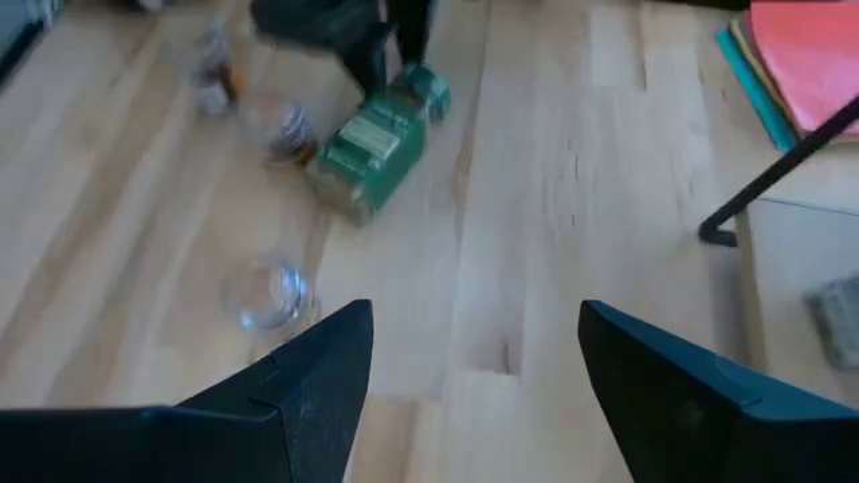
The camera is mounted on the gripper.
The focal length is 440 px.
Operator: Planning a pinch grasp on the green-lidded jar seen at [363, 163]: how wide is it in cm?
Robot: 5.0
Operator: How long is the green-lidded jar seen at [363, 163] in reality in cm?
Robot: 11.3
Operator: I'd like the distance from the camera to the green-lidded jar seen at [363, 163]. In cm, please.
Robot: 26.2
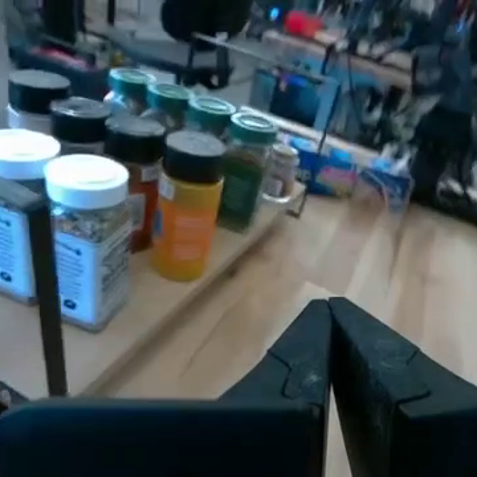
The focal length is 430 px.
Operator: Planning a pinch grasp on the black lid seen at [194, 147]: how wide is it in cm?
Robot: 3.8
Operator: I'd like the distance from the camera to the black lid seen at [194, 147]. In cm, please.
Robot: 29.5
